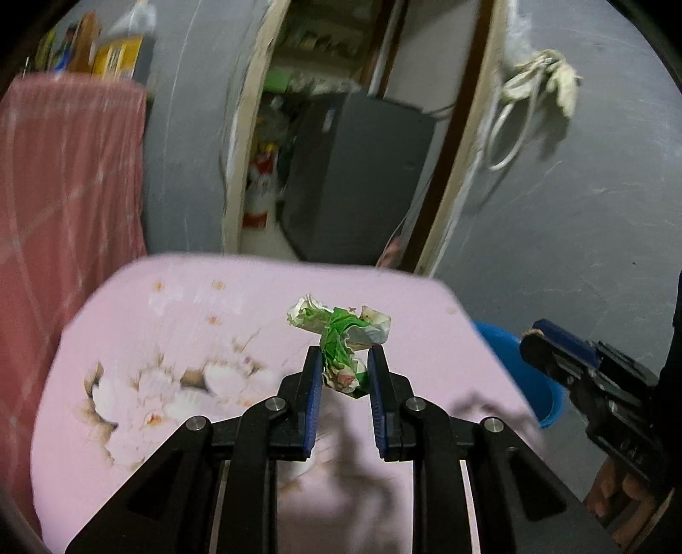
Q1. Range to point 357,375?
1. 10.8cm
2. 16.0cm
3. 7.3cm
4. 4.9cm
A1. 1

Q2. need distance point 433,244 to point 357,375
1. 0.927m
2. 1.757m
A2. 1

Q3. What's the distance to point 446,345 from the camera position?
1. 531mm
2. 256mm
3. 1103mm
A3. 2

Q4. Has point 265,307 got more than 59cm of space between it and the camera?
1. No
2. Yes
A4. 1

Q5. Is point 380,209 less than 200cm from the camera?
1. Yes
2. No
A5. 1

